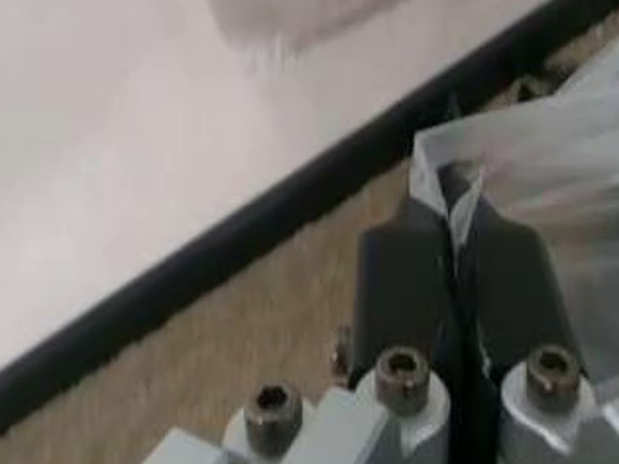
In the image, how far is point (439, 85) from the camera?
0.494 m

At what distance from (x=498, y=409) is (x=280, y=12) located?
24.9 cm

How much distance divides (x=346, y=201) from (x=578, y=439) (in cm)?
44.1

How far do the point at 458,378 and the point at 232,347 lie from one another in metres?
0.404

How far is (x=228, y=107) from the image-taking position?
16.43 inches

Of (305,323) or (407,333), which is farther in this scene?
(305,323)

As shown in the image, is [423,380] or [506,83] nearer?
[423,380]

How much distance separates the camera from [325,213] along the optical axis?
0.517 meters

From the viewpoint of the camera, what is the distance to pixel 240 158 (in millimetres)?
451

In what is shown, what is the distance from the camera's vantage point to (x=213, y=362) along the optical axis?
1.613ft

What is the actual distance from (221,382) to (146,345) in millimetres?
68

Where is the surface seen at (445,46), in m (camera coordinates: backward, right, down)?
(-0.468, 0.102, -0.105)

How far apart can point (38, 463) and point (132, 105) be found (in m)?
0.234

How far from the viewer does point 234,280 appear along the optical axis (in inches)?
20.27

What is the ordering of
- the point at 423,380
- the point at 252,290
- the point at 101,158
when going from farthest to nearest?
the point at 252,290
the point at 101,158
the point at 423,380

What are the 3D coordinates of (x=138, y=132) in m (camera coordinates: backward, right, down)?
(-0.397, -0.102, -0.046)

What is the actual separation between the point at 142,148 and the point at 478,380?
339mm

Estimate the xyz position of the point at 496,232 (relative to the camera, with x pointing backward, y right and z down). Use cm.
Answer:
(-11.8, 3.6, 0.0)

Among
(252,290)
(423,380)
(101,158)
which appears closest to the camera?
(423,380)

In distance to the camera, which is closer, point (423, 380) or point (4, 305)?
point (423, 380)

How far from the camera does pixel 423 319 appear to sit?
10.3 cm

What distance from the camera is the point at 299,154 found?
0.473 meters

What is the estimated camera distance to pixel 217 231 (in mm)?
487
